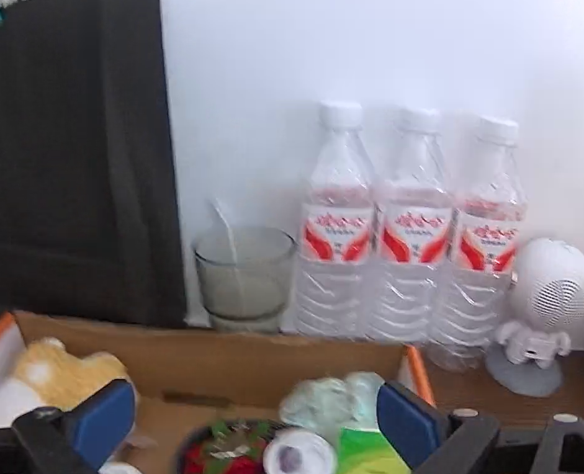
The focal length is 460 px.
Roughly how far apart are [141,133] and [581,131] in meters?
0.373

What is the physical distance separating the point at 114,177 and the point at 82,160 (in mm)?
27

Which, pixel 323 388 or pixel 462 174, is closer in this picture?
pixel 323 388

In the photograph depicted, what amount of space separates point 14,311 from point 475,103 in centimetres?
42.2

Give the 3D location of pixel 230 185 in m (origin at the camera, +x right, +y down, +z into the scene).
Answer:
(-0.054, -0.046, 0.409)

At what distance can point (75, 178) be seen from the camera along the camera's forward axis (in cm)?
29.7

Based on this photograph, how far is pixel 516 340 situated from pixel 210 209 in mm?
308

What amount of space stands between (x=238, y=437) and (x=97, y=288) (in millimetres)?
156

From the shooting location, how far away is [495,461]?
0.263 feet

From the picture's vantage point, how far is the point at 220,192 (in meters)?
0.413

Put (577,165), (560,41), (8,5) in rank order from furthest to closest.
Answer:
(577,165) → (560,41) → (8,5)

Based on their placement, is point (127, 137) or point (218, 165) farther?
point (218, 165)

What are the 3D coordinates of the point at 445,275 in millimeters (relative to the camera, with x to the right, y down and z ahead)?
(127, 30, 367)

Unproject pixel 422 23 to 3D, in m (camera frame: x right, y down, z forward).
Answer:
(0.107, -0.173, 0.336)

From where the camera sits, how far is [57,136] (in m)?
0.288

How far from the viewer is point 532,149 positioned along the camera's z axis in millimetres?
363

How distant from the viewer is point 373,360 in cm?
32.3

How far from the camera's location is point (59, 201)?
30.7 cm

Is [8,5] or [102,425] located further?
[8,5]

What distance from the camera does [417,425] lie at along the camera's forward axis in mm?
105

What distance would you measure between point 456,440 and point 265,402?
0.938 feet

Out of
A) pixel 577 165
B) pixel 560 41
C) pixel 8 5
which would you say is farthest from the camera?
pixel 577 165

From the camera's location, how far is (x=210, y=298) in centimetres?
37.0
